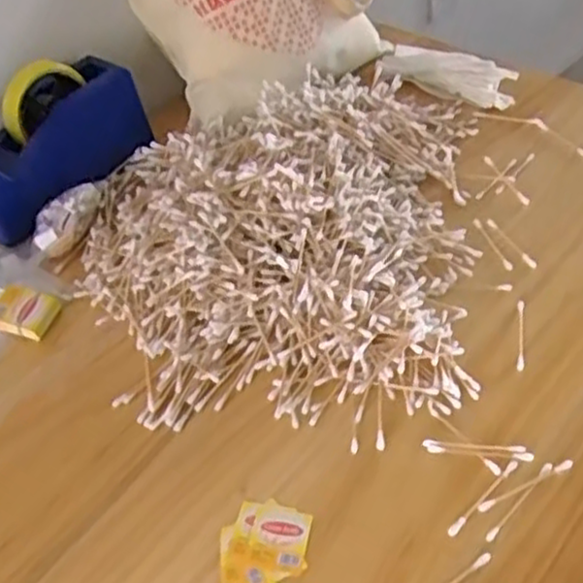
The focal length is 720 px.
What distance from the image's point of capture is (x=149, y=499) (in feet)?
1.71

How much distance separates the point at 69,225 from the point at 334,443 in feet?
1.08

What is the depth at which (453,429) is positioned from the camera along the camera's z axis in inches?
20.58

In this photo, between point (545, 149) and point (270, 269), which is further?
point (545, 149)

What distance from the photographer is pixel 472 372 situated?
0.56m

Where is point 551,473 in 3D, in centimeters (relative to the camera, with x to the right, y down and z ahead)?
(18.1, 12.7, 49.0)

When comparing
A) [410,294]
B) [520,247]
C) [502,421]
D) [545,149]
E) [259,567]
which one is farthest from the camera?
[545,149]

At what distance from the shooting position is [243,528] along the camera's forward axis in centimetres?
49.4

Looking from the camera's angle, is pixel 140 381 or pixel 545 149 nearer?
pixel 140 381

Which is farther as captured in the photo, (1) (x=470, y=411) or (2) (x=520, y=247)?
(2) (x=520, y=247)

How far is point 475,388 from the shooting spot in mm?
546

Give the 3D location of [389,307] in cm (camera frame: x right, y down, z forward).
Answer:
(8.0, 1.4, 58.2)

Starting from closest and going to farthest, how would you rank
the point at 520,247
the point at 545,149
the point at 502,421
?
1. the point at 502,421
2. the point at 520,247
3. the point at 545,149

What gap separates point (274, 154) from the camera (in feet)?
2.24

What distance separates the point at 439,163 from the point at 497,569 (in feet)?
1.38

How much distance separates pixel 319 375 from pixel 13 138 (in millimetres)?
393

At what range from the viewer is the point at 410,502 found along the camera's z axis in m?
0.49

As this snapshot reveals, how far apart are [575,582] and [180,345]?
34.6cm

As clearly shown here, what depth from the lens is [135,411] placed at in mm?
573

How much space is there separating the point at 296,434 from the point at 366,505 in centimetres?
7.9

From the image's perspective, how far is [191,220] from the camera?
64.9 centimetres

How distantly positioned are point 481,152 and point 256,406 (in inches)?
14.63

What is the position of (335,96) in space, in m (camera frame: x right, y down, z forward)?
(0.044, -0.197, 0.735)
